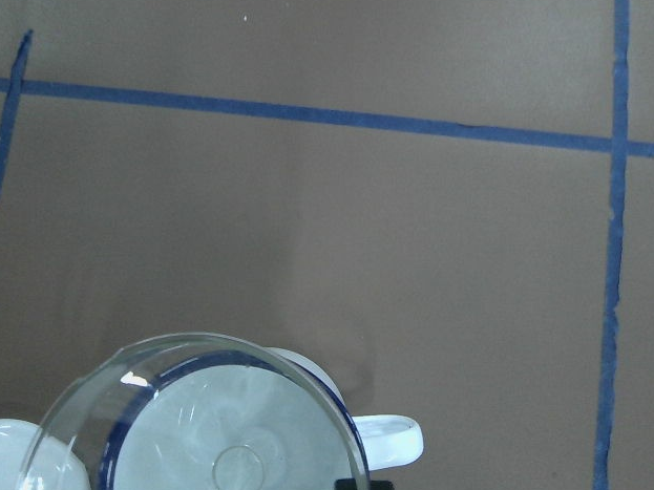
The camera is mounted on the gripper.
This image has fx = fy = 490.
Prompt: Along the viewing direction, how far away is the surface at <356, 418>? No need to be exact.
Response: Approximately 29 cm

Prompt: From this vantage point, how far off is the surface at <171, 310>? No need to be exact.
Response: Approximately 31 cm

Prompt: What's the camera's distance to the surface at <338, 300>? No need to be exact.
Response: Approximately 30 cm

Prompt: Need depth of the surface at <594, 404> from the camera. No need to be exact.
Response: Approximately 29 cm

